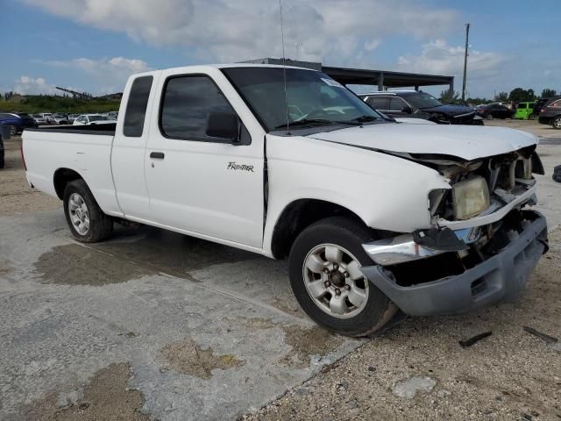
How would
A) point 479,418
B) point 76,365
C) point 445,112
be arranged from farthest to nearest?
point 445,112, point 76,365, point 479,418

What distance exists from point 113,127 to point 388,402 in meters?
5.03

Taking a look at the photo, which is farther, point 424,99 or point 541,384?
point 424,99

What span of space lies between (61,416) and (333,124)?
8.83 feet

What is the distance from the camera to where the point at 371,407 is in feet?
8.72

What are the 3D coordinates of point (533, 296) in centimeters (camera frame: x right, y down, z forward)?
(201, 68, 401)

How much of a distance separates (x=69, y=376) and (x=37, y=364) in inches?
11.8

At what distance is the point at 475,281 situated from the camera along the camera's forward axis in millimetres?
2973

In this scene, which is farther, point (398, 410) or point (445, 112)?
point (445, 112)

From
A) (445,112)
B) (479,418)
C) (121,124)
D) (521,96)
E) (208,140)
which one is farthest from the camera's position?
(521,96)

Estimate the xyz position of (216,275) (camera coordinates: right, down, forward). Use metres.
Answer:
(-0.60, 0.61, 4.73)

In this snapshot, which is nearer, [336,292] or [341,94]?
[336,292]

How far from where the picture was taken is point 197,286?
4.45 m

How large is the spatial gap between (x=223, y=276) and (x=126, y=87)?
211 centimetres

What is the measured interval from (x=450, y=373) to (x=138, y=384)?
71.6 inches

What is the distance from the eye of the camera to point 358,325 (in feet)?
10.6

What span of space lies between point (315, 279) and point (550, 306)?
1.85 metres

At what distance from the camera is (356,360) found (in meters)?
3.11

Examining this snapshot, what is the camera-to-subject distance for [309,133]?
142 inches

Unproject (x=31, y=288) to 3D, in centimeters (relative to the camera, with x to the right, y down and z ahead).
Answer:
(-223, 70, 453)

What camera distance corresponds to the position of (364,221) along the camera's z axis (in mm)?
3014

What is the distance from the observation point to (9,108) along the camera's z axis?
210ft

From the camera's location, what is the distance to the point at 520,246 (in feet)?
10.6
